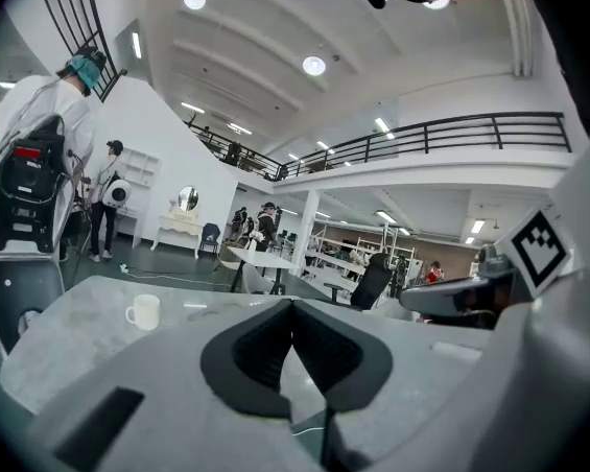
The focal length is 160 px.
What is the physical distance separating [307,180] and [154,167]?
374.8 centimetres

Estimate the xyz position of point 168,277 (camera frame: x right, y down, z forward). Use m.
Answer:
(-1.899, 0.664, 1.964)

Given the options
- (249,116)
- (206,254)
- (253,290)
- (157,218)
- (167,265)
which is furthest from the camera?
(249,116)

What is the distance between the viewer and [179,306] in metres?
0.531

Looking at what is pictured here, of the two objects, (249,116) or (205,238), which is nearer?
(205,238)

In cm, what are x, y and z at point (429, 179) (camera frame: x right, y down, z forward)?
(211.5, -84.3, 193.0)

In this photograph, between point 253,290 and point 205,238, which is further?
point 205,238

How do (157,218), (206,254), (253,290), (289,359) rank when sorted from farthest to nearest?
(206,254)
(157,218)
(253,290)
(289,359)

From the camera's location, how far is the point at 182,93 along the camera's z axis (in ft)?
13.997

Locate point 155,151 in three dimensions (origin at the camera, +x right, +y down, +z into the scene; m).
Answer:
(-2.963, -1.727, 2.339)

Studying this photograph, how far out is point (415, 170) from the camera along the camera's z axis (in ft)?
6.962

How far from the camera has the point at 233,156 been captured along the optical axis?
197.10 inches

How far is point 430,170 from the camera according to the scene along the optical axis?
1.919 metres

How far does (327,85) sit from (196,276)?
674.1 cm

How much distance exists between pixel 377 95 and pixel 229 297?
203.11 inches

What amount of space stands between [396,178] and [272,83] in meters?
5.595

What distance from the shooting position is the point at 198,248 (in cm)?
326.9

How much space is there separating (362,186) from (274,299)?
2883mm

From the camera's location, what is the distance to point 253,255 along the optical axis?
1.708 m

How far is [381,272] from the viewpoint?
4.769 ft

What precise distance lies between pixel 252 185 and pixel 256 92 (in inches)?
151.20

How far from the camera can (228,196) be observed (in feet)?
11.910

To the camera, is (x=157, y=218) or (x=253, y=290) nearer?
(x=253, y=290)
